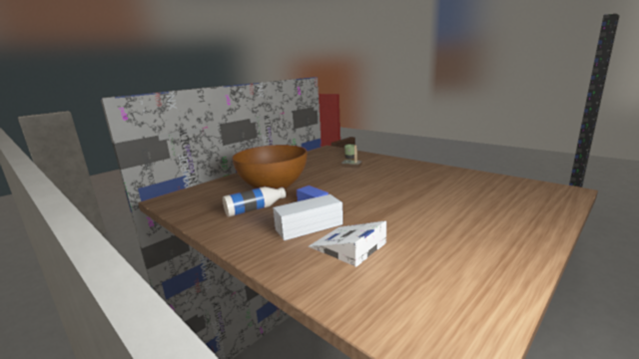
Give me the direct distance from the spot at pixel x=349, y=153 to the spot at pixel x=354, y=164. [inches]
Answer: about 5 inches
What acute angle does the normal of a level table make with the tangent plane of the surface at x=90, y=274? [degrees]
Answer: about 90°
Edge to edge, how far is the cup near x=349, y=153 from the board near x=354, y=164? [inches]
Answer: about 3 inches
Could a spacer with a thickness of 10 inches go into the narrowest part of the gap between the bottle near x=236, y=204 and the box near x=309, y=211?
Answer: nope
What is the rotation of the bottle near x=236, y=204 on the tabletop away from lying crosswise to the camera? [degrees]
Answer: about 29°
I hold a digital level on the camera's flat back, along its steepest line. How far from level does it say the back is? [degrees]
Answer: about 71°
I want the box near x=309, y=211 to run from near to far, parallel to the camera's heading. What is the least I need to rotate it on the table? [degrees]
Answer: about 66°
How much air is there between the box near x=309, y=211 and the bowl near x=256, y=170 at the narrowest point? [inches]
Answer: about 7 inches
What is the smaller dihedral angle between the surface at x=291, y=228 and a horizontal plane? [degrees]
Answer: about 90°
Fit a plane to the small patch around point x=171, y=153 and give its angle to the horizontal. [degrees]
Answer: about 90°
